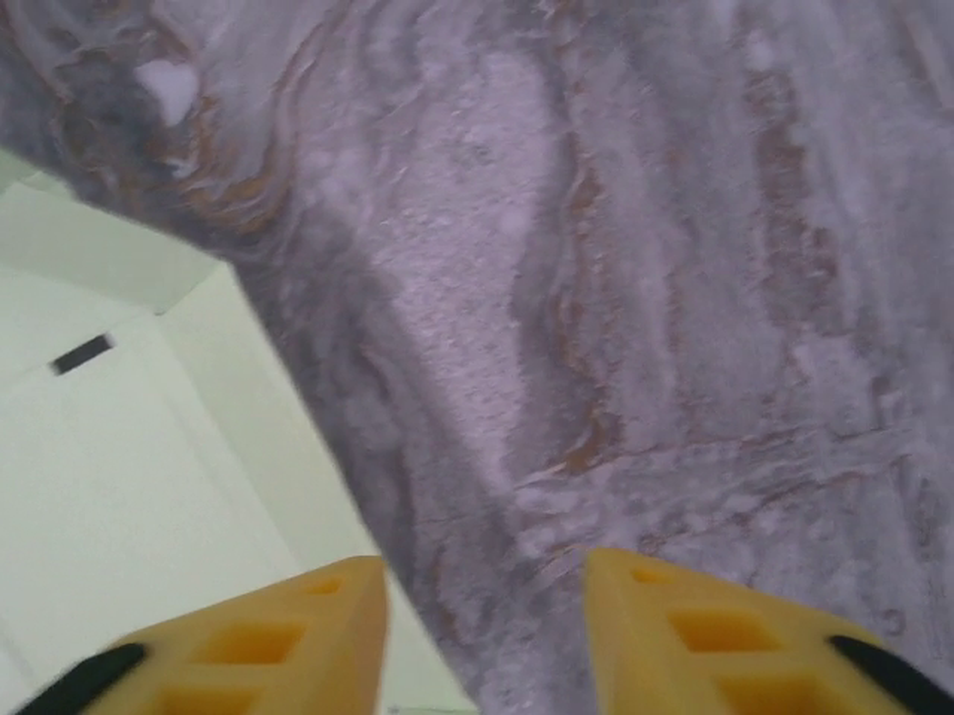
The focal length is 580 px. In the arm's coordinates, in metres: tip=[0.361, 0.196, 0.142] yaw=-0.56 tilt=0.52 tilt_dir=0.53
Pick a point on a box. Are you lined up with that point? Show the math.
Box: at (105, 447)
Going straight down, the gripper lands at: (396, 461)
Gap right in the picture ≈ -0.098 m
Gap up in the picture ≈ 0.009 m
Picture right, in the arm's axes = (cos(yaw), sin(yaw)) = (cos(-0.56), sin(-0.56)) = (0.847, -0.531)
Picture up, in the arm's axes = (-sin(yaw), cos(yaw)) = (0.531, 0.847)
Move = gap right × picture right + gap up × picture up = -0.098 × (0.847, -0.531) + 0.009 × (0.531, 0.847) = (-0.078, 0.060) m
New position = tip + move = (0.361, 0.196) + (-0.078, 0.060) = (0.283, 0.256) m
Distance to move = √((-0.078)² + 0.060²) = 0.098 m
Lined up (within 0.02 m)? 0.098 ≥ 0.02, so no
